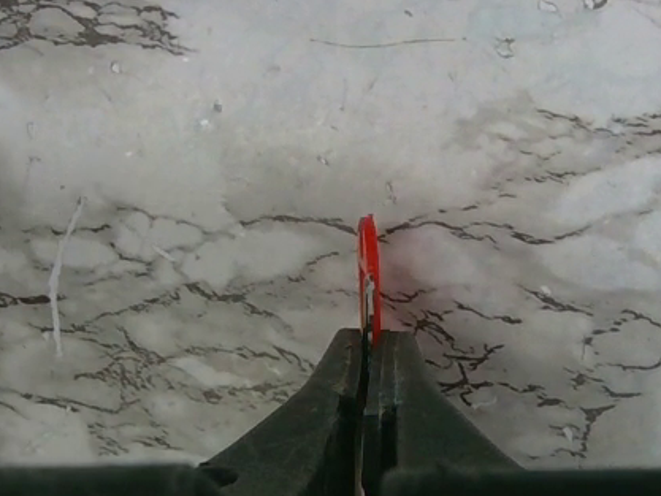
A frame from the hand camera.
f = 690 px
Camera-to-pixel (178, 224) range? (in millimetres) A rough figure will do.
182 mm
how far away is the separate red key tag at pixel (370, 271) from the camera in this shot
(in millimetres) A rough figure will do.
168 mm
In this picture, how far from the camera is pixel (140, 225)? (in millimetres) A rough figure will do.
185 mm
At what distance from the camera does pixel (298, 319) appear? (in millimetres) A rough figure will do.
175 mm
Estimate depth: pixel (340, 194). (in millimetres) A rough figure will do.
171 mm
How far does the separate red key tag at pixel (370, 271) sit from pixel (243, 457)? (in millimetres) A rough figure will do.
90 mm
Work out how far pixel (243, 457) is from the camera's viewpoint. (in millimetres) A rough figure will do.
82 mm
